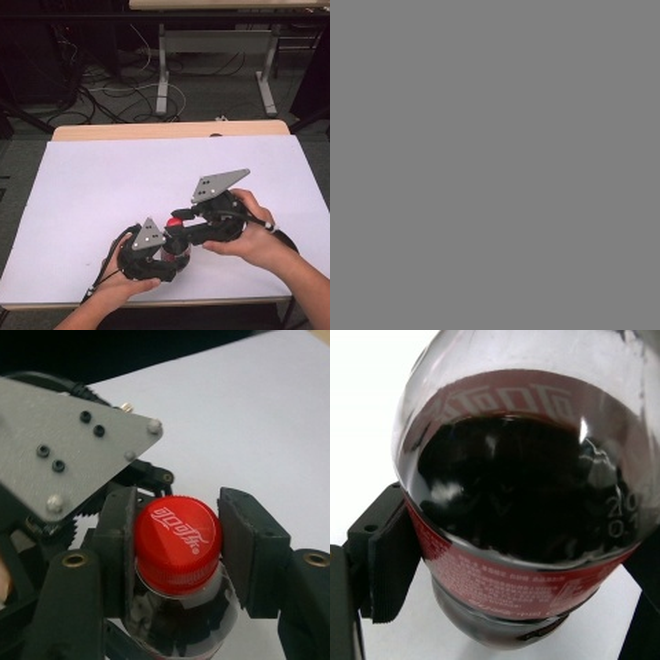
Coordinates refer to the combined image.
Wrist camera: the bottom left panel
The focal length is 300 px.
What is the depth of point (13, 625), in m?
0.06
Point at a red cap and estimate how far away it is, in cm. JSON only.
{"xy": [176, 542], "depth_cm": 8.9}
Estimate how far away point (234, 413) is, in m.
0.41
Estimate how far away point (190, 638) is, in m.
0.12
